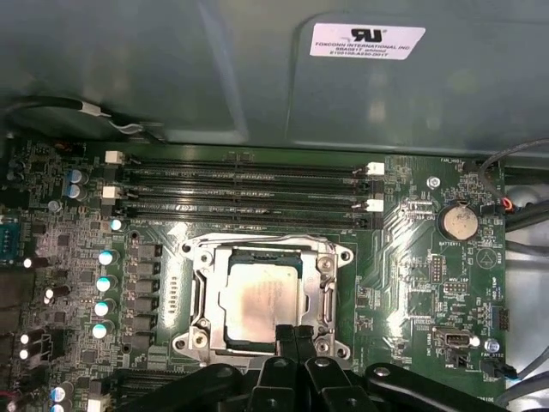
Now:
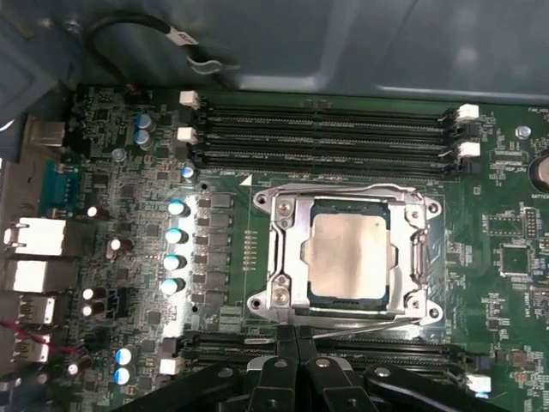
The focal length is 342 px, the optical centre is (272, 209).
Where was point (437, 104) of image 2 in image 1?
[355, 155]
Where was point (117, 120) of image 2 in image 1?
[53, 172]
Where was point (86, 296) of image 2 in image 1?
[23, 341]
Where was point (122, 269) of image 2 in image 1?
[59, 313]
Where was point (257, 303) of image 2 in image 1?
[181, 343]
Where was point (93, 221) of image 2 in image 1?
[32, 269]
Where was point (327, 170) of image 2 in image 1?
[247, 220]
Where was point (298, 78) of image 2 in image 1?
[220, 133]
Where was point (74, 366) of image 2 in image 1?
[12, 403]
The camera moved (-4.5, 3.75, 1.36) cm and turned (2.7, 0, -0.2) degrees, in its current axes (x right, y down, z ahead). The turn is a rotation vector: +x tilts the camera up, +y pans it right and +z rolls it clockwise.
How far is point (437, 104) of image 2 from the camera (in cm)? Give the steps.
Same point in image 1: (355, 155)
Lens distortion: small
Without the rotation = (355, 155) rotated by (-2.7, 0, 0.2) degrees = (355, 172)
Parallax in x = 355 − 437 = -82 px
Pixels from centre = 355 − 272 = 83 px
Depth = (focal length × move right − pixels from centre × move ahead) / parallax = (342 × (-4.5) − 83 × 1.36) / (-82) = (-1539 − 112.88) / (-82) = -1651.88 / (-82) = 20.1 cm
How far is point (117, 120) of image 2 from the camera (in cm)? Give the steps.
Same point in image 1: (53, 172)
Lens distortion: small
Without the rotation = (53, 172) rotated by (-2.7, 0, 0.2) degrees = (54, 187)
Parallax in y = 187 − 120 = 67 px
Pixels from centre = 187 − 209 = -22 px
Depth = (focal length × move down − pixels from centre × move ahead) / parallax = (342 × 3.75 − (-22) × 1.36) / 67 = (1282.5 − (-29.92)) / 67 = 1312.42 / 67 = 19.6 cm
